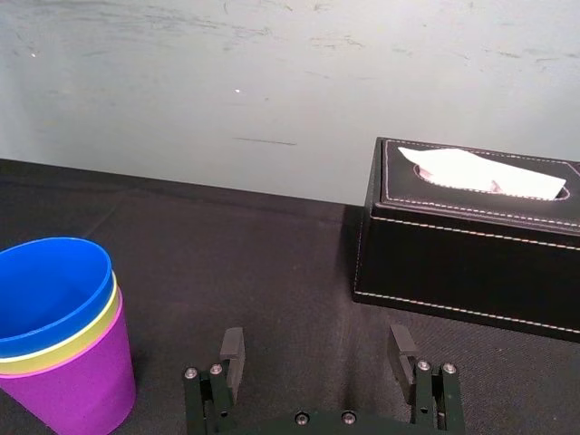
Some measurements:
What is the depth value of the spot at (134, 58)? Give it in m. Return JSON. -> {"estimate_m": 0.632}
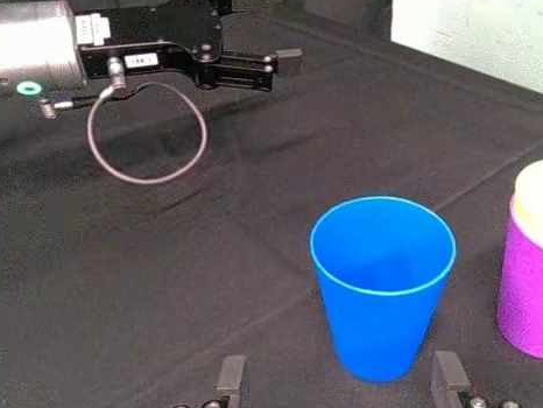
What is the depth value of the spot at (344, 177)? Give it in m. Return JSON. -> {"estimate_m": 0.382}
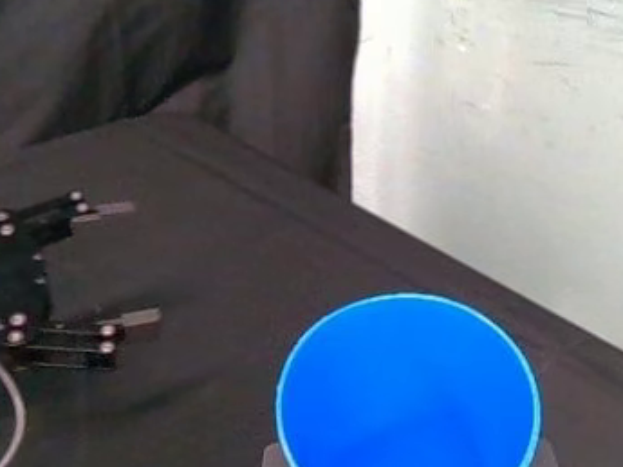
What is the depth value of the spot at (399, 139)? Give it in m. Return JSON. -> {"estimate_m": 1.003}
